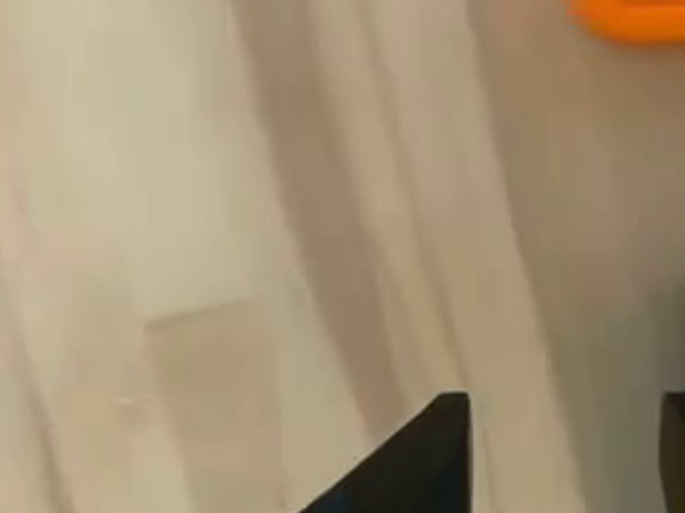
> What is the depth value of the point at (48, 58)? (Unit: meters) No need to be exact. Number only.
0.34
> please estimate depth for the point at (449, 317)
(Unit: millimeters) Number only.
326
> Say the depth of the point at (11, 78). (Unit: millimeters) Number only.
344
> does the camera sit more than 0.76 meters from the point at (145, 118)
no
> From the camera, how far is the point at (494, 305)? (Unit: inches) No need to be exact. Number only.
13
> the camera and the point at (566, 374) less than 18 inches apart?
yes
